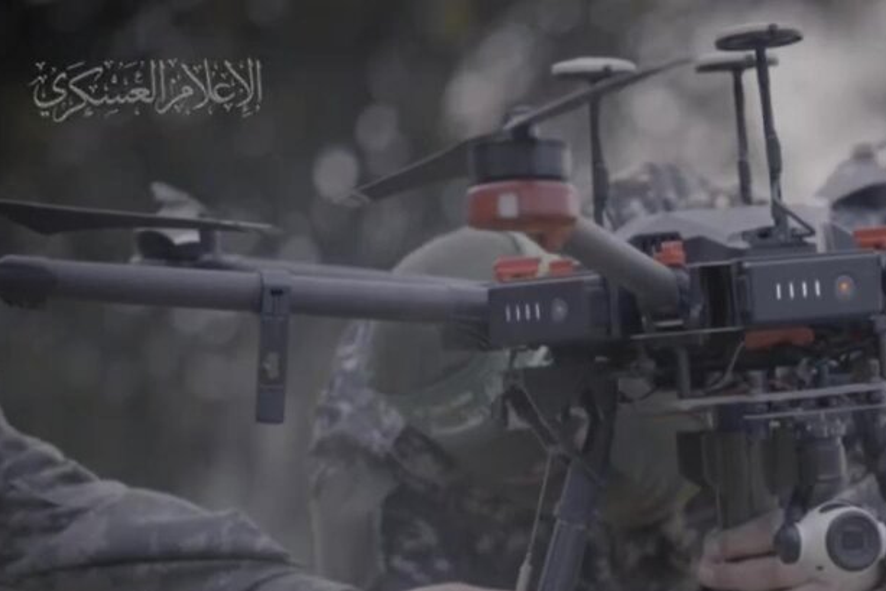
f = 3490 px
**Question:** The drone battery at (813, 288) nearer to the lens than the green helmet?
**Answer:** Yep.

**Question:** The gimbal camera lens nearer to the lens than the camouflage sleeve at (414, 559)?
**Answer:** Yep.

**Question:** Point (51, 139) nearer to the lens than point (880, 255)?
**Answer:** Nope.

